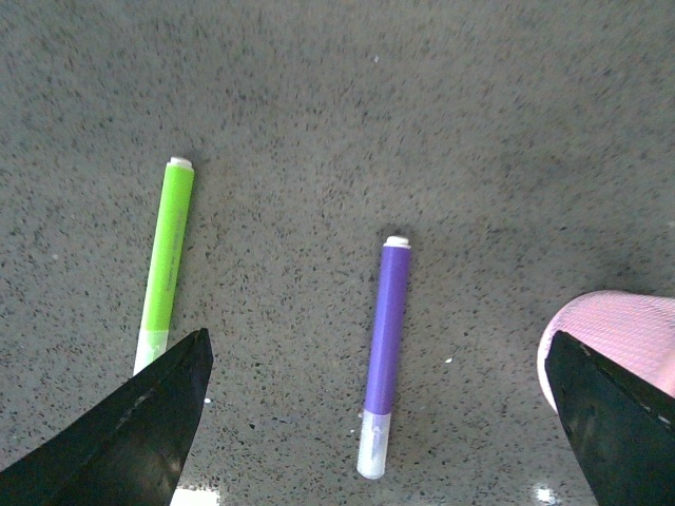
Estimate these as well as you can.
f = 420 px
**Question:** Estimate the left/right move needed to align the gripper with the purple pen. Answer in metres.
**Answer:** 0.019 m right

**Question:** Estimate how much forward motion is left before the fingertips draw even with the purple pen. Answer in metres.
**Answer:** 0.103 m

